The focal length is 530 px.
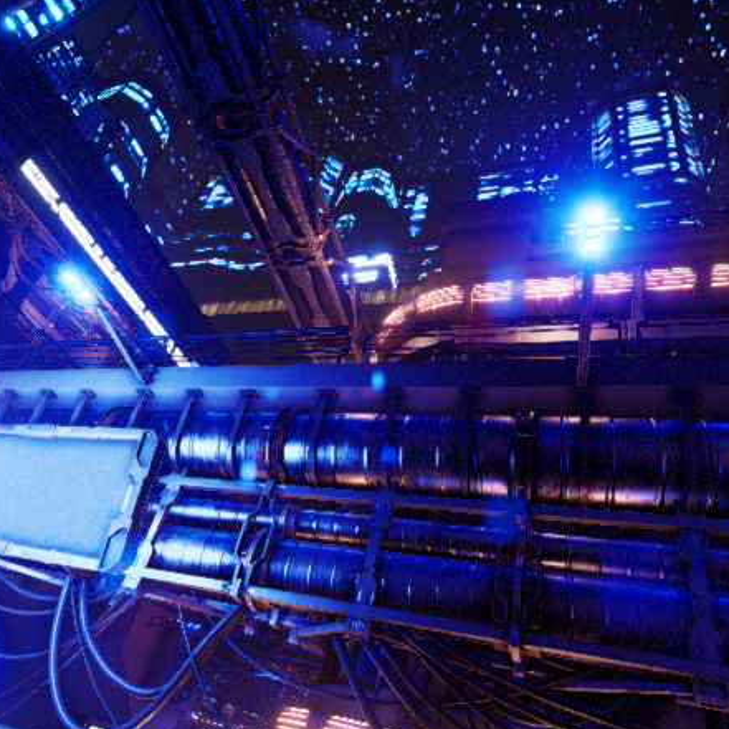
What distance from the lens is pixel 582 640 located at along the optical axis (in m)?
8.13

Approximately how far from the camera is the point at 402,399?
36.1 feet

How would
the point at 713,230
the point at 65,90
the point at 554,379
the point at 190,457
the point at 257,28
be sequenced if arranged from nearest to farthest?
the point at 554,379, the point at 190,457, the point at 257,28, the point at 713,230, the point at 65,90

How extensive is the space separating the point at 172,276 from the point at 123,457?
49.1m

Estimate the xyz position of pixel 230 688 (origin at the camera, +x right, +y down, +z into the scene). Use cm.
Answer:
(-1037, 2511, 3773)

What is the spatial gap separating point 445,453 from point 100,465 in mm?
7593

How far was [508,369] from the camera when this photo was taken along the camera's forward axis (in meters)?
10.4

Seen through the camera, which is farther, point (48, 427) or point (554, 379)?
point (48, 427)

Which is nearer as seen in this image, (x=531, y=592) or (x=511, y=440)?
(x=531, y=592)

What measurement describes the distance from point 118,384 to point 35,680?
2363cm

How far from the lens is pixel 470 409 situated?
10.2 meters

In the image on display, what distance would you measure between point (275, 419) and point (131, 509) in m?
3.52

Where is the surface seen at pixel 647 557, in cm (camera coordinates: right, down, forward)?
(483, 338, 922)

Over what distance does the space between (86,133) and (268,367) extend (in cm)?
8633

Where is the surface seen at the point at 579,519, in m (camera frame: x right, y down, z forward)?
(3.59, 2.66, 9.00)

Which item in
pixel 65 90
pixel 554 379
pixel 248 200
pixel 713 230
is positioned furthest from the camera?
pixel 65 90

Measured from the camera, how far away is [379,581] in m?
9.29

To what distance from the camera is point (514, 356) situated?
1759 centimetres

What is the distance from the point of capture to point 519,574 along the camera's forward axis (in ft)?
28.5

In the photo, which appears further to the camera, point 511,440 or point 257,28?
point 257,28

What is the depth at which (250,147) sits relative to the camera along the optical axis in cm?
1723

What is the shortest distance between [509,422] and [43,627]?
96.1ft

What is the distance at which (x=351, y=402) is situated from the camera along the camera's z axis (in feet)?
38.4
